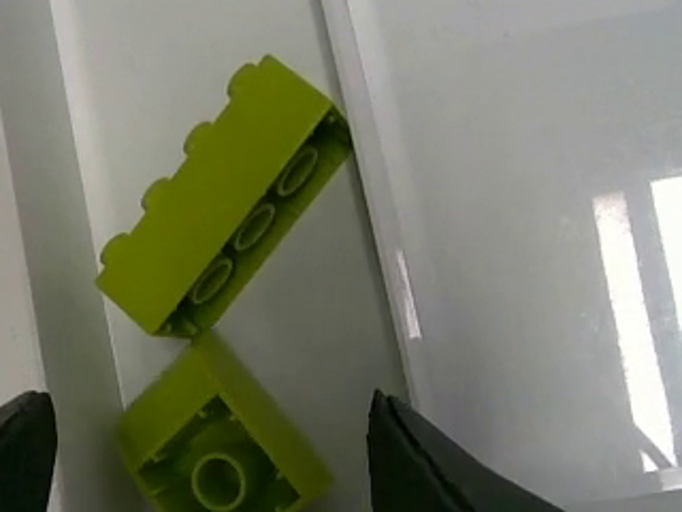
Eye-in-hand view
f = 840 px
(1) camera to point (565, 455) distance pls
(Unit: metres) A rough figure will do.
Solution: 0.19 meters.
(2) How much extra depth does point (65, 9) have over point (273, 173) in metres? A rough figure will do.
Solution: 0.05 meters.
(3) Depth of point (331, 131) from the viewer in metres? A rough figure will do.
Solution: 0.19 meters.
